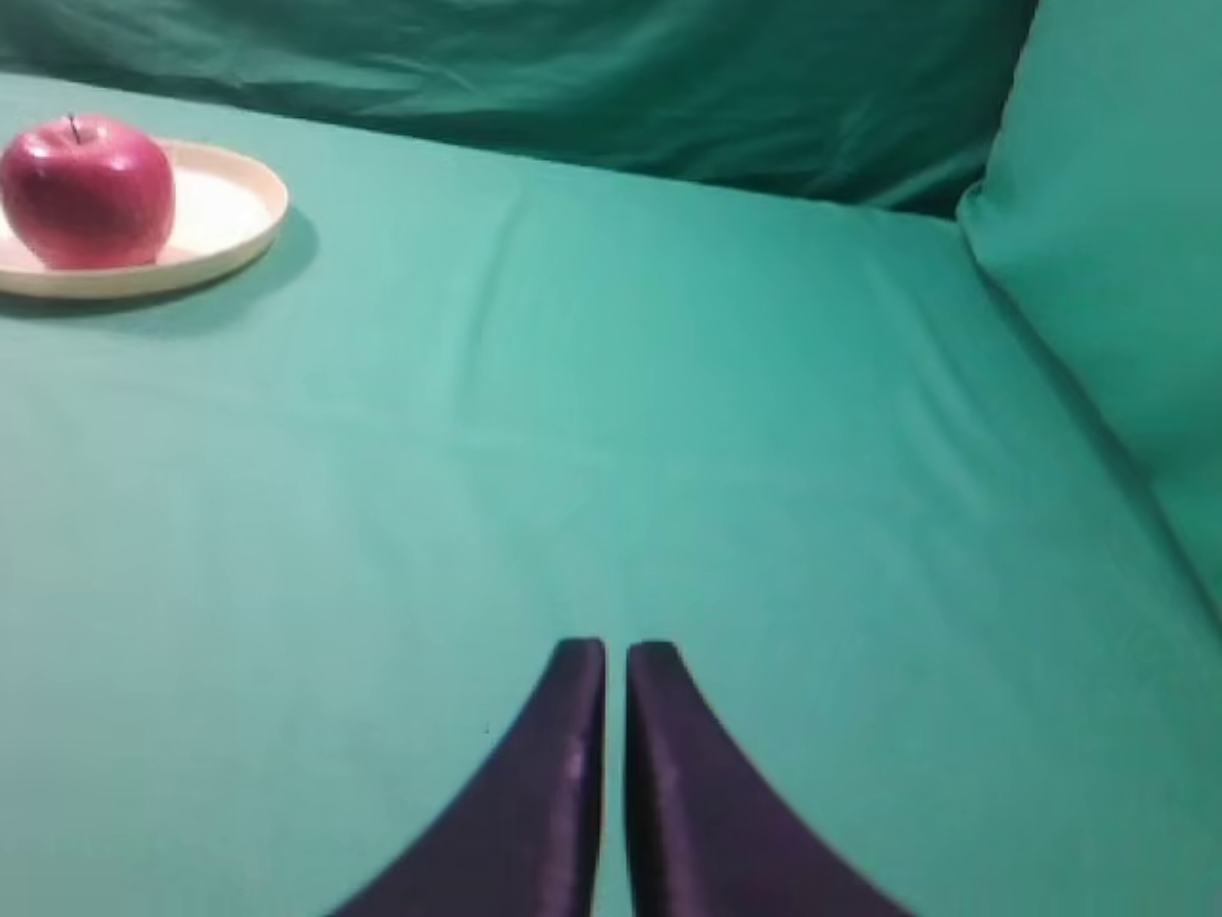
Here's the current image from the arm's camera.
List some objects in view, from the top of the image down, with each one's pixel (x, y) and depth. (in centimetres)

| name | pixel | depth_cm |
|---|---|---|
| red apple | [84, 191] | 44.7 |
| beige plate | [230, 205] | 57.3 |

